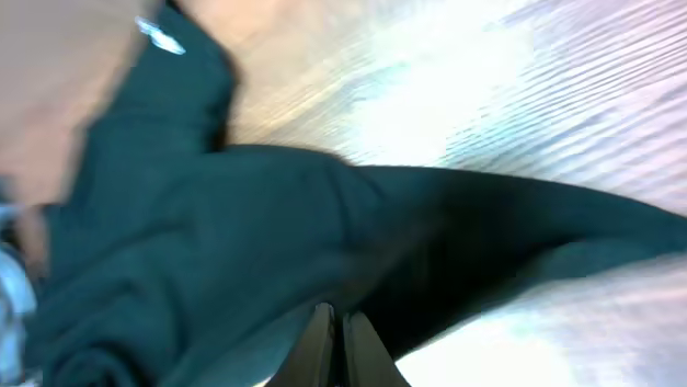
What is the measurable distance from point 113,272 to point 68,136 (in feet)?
0.566

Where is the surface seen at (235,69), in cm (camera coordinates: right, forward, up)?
(-10.1, 32.9, 11.6)

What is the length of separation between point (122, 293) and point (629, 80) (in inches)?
19.13

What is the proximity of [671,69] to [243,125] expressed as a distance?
0.320 meters

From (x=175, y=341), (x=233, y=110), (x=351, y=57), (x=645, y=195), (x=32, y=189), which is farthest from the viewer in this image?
(x=32, y=189)

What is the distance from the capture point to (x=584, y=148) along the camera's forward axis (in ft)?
0.811

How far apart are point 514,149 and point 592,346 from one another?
0.500 ft

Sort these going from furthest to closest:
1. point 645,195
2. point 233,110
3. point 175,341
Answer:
point 175,341 → point 233,110 → point 645,195

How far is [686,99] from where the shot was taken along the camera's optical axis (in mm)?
227

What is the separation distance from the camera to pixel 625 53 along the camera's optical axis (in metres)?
0.235

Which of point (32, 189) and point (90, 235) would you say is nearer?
point (90, 235)

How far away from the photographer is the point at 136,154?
364mm

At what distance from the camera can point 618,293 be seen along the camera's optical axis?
0.248m

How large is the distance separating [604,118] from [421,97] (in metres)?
0.125

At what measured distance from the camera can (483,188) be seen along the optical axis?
0.267m

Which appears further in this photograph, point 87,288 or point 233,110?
point 87,288

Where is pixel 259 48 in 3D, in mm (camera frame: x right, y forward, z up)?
(-76, 319, 131)

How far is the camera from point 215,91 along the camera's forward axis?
1.045 feet

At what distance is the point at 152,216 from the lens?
366mm

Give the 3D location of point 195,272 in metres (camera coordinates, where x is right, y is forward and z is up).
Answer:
(-0.149, 0.356, -0.080)

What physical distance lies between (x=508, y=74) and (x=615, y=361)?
21.8cm

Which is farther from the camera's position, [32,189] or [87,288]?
[32,189]

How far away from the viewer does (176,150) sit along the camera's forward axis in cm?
33.7
